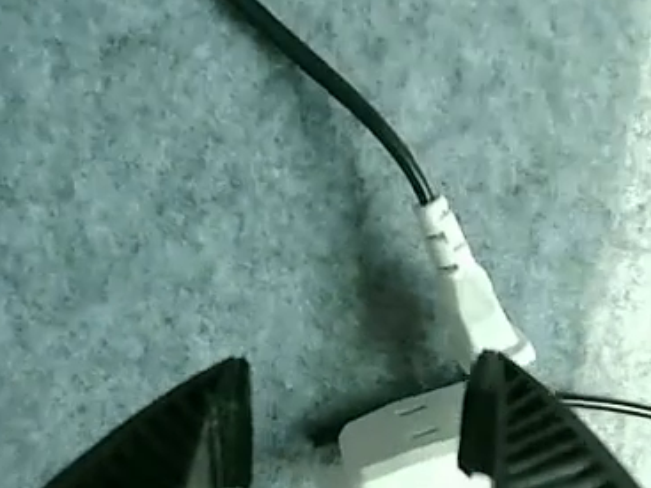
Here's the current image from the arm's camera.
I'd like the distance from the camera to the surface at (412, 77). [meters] 0.178
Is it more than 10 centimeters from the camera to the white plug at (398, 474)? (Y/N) Y
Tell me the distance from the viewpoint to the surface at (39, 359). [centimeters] 17.6
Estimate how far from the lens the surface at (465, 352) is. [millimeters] 178
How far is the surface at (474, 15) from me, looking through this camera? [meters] 0.178
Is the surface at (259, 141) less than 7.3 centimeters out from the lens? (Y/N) N
